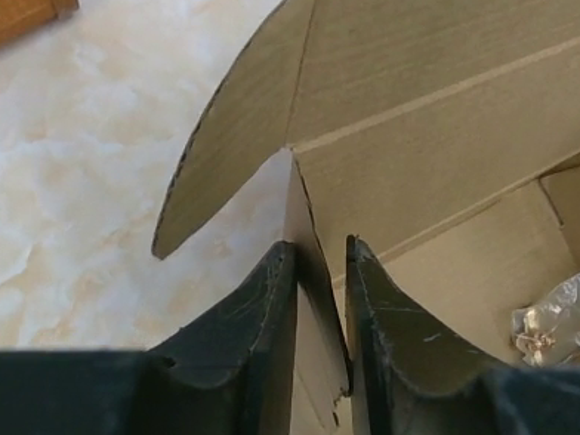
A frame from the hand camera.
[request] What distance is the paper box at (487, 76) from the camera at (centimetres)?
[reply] ~15.4 centimetres
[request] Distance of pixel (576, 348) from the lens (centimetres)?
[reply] ~28.6 centimetres
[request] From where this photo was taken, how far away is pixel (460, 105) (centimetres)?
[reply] ~16.0 centimetres
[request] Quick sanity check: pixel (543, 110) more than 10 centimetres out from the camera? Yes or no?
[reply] yes
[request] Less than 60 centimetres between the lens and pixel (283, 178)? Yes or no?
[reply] yes
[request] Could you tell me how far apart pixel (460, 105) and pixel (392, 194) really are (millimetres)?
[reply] ~39 millimetres
